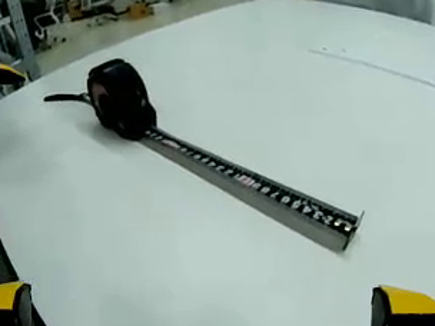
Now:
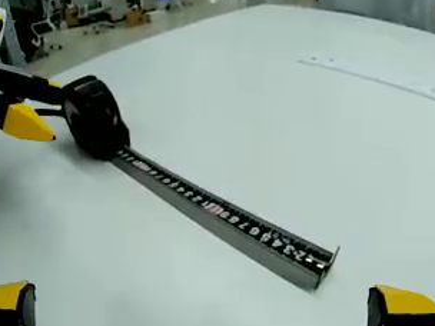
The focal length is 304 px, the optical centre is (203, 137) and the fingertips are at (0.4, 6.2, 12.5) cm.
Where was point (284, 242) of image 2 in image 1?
[313, 208]
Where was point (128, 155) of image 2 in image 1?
[156, 134]
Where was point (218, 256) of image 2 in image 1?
[247, 225]
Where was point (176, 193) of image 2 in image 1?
[207, 168]
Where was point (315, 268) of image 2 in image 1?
[343, 230]
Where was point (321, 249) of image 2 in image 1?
[347, 213]
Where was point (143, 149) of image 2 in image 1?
[169, 129]
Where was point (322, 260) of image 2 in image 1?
[349, 223]
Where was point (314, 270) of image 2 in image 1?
[342, 233]
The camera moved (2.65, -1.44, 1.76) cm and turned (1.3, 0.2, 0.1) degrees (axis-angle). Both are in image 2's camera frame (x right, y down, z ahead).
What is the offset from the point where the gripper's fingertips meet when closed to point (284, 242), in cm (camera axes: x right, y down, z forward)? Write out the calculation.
In image 1: (313, 208)
Lens distortion: too large to triangulate
Depth by eye ≈ 20.3 cm
Right of the camera ≈ 5.7 cm
Down from the camera ≈ 7.5 cm
Offset = (right, down, depth) - fingertips = (5.7, 7.5, 20.3) - (0.4, 6.2, 12.5) = (5.3, 1.3, 7.8) cm
If I closed now, would that point be between the fingertips? no
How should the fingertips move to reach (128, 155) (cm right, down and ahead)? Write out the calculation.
In image 1: (156, 134)
Lens distortion: small
Without the rotation = (156, 134) rotated by (-1.3, -0.2, -0.1) degrees = (155, 141)
Parallax in x = 155 - 128 = 27 px
Pixels from centre = 155 - 203 = -48 px
Depth = (focal length × move right - pixels from centre × move ahead) / parallax = (304 × 2.65 - (-48) × 1.76) / 27 = (805.6 - (-84.48)) / 27 = 890.08 / 27 = 33.0 cm
Right of the camera ≈ -8.4 cm
Down from the camera ≈ 1.9 cm
Offset = (right, down, depth) - fingertips = (-8.4, 1.9, 33.0) - (0.4, 6.2, 12.5) = (-8.8, -4.3, 20.5) cm
If I closed now, would that point be between the fingertips? no
